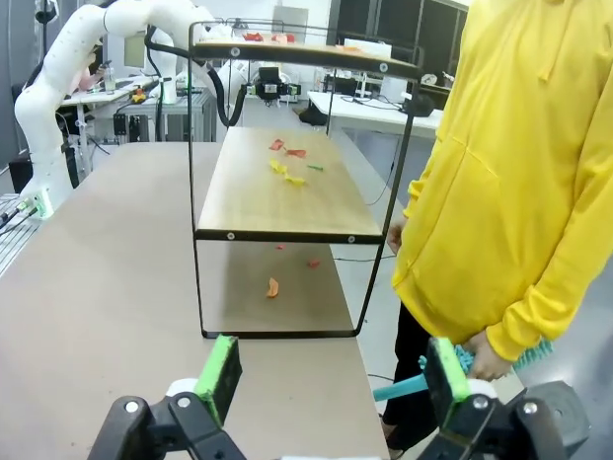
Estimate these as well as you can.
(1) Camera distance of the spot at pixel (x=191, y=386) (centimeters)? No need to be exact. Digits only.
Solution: 10
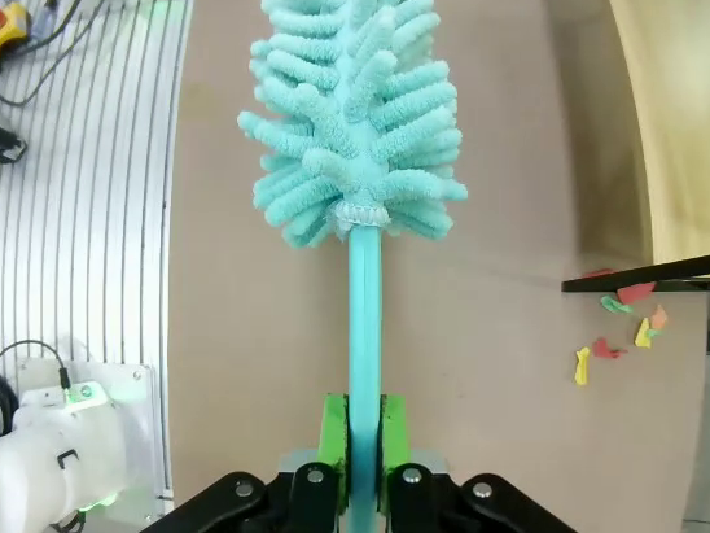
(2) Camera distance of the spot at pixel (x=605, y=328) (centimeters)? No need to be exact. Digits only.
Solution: 43
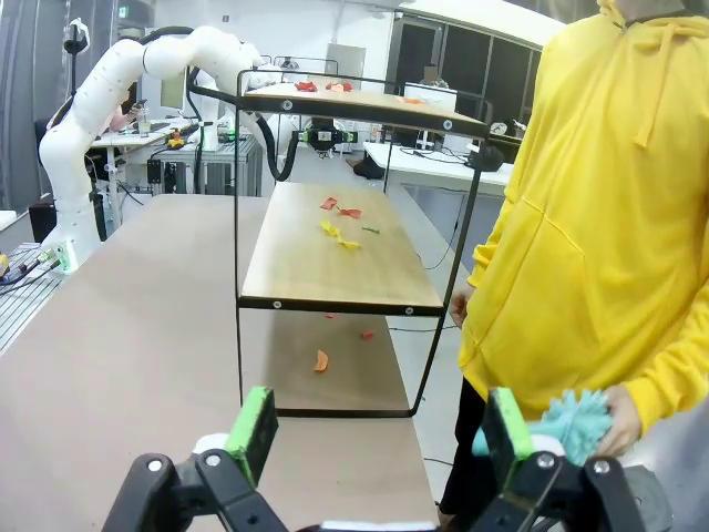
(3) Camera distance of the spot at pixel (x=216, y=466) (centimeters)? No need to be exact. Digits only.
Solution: 9
